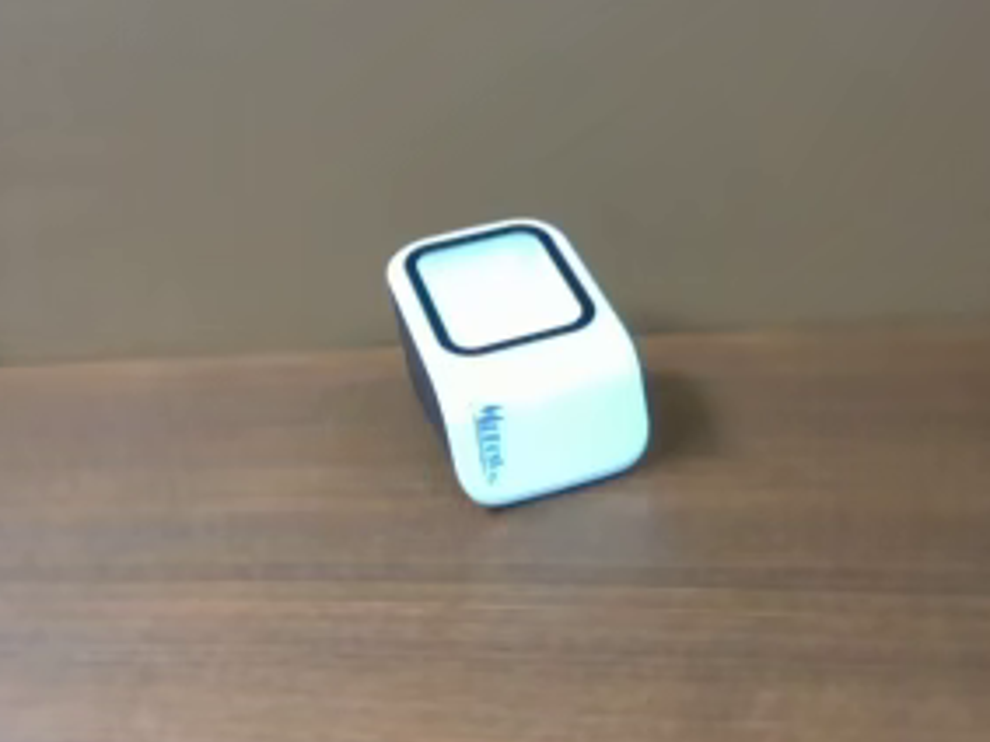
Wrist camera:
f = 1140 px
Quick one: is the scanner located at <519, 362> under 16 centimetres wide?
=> Yep.
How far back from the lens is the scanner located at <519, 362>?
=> 486 millimetres.
